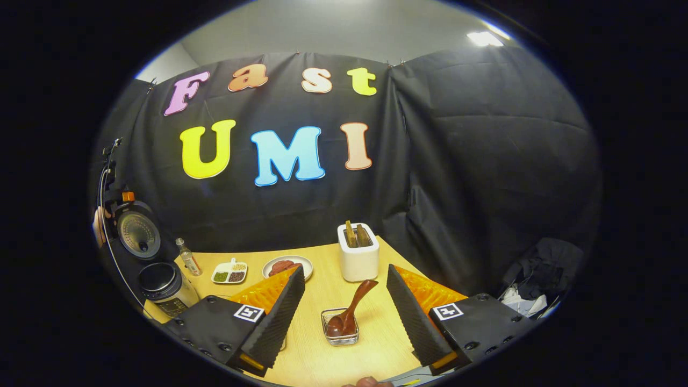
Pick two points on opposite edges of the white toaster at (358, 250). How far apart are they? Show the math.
Physical size ≈ 12.1 cm
Opposite edges: (340, 252), (379, 248)
Apparent size = √((379 − 340)² + (252 − 248)²) = 39 px
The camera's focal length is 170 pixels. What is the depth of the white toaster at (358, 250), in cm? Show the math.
Distance = focal length × physical size ÷ apparent size = 170 × 12.1 ÷ 39 = 52.7 cm
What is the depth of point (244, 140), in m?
0.72
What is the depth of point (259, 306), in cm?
7.0
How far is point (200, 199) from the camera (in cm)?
67.5
